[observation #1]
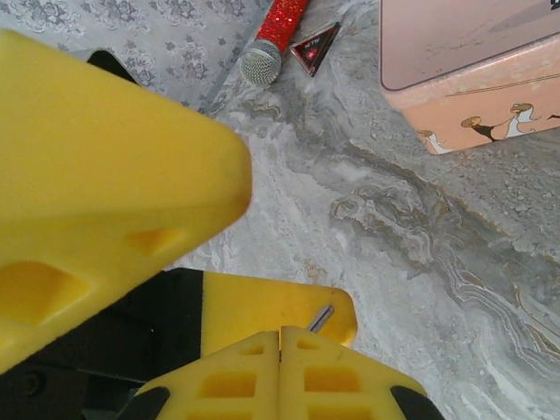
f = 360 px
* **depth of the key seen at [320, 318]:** 4.4 inches
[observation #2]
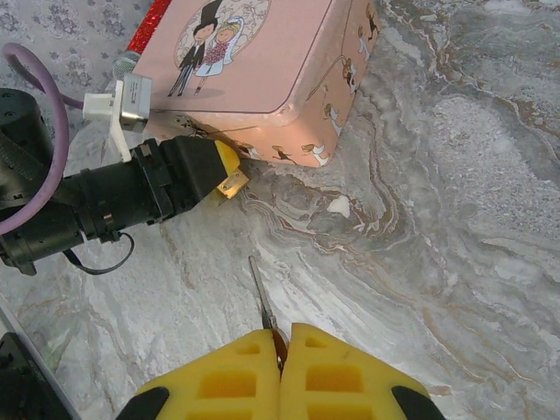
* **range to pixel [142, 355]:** 13.7 inches
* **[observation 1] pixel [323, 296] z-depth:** 4.7 inches
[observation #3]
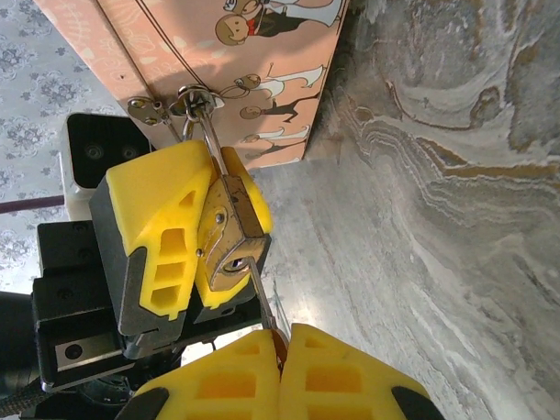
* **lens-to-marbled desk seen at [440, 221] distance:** 3.9 inches
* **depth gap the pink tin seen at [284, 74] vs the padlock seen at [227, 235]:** 1.0 inches
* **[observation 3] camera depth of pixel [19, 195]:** 22.2 inches
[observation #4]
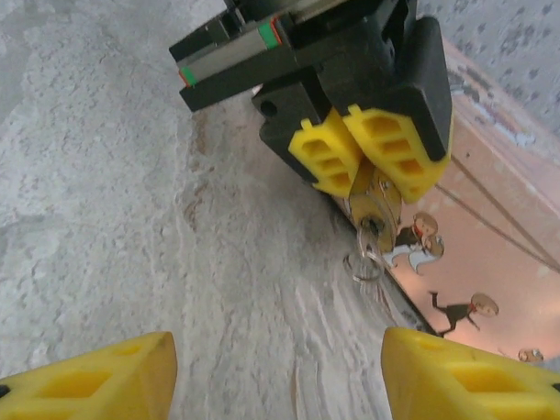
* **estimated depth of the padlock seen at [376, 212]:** 4.9 inches
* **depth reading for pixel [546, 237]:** 6.4 inches
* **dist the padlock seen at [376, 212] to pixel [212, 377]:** 3.4 inches
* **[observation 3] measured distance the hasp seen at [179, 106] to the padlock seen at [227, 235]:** 2.3 inches
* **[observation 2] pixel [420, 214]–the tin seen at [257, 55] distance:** 7.2 inches
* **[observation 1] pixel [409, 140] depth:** 12.0 inches
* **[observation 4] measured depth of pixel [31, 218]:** 5.4 inches
